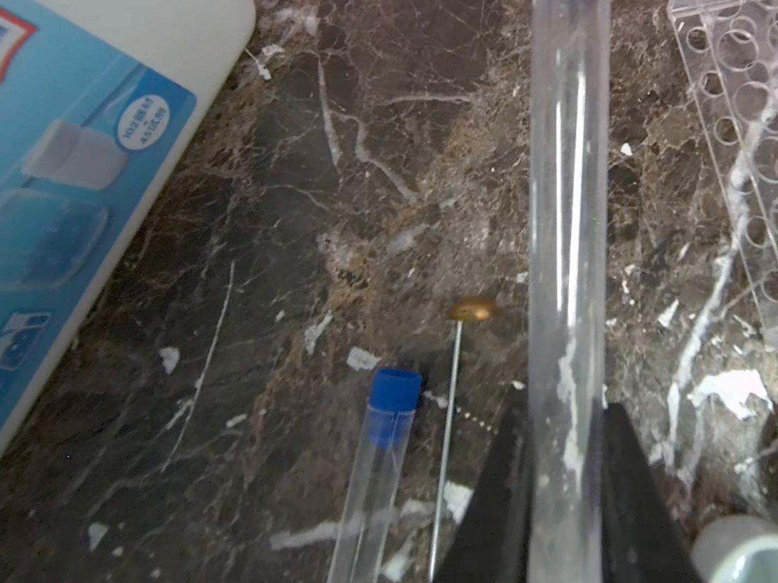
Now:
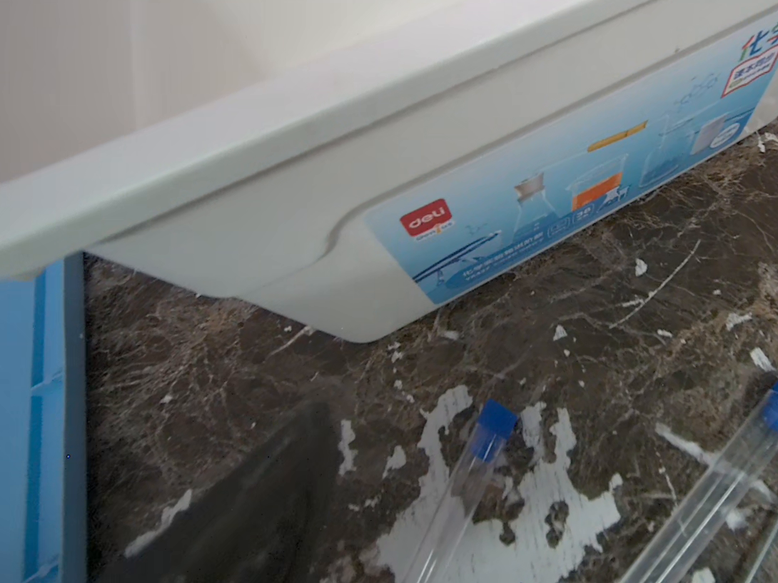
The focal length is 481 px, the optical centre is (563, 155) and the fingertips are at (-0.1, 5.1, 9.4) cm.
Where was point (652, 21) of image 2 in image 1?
out of view
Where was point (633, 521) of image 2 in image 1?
out of view
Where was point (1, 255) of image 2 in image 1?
out of view
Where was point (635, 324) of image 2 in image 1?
[194, 439]
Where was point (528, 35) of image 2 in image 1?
out of view
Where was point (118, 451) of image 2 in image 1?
out of view
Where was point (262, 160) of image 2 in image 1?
out of view
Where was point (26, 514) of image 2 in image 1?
out of view
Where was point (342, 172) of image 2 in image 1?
out of view
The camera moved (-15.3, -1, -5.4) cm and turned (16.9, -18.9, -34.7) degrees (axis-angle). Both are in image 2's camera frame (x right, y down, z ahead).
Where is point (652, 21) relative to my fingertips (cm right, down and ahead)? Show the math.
In image 1: out of view, so can't triangulate
Depth by eye ≈ 13.7 cm
Right of the camera ≈ 2.5 cm
Down from the camera ≈ -3.6 cm
Offset = (right, down, depth) - fingertips = (2.5, -3.6, 13.7) - (-0.1, 5.1, 9.4) = (2.6, -8.7, 4.3) cm
Between the fingers? no
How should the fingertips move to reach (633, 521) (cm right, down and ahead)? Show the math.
In image 1: out of view, so can't triangulate
Depth by eye ≈ 19.6 cm
Right of the camera ≈ 2.9 cm
Down from the camera ≈ 14.0 cm
Offset = (right, down, depth) - fingertips = (2.9, 14.0, 19.6) - (-0.1, 5.1, 9.4) = (3.0, 8.9, 10.2) cm
Between the fingers? no
